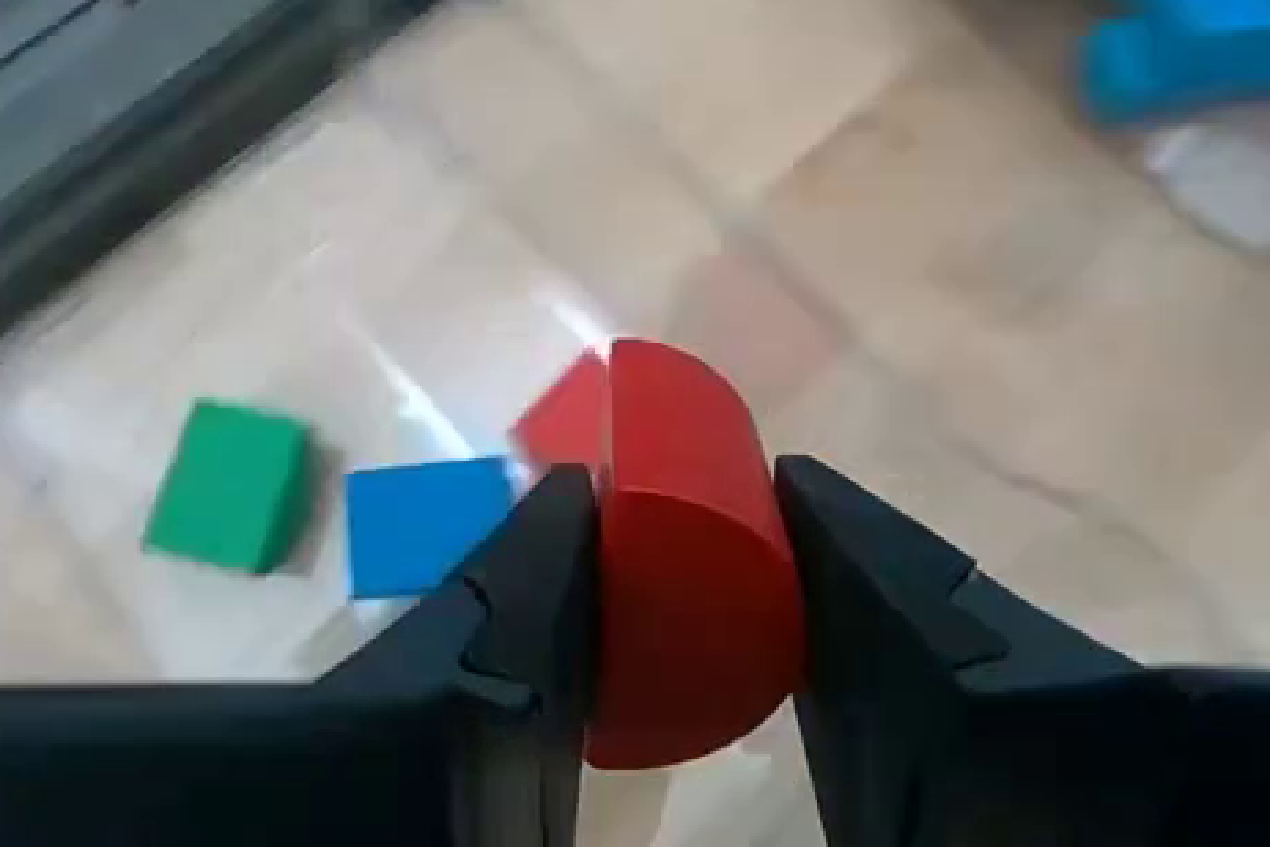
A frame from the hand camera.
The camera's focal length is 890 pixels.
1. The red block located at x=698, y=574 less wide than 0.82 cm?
No.
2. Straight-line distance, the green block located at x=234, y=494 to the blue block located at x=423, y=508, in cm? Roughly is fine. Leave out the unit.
4
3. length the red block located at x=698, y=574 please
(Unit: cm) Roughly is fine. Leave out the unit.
5
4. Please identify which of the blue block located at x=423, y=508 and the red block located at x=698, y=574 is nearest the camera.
red block
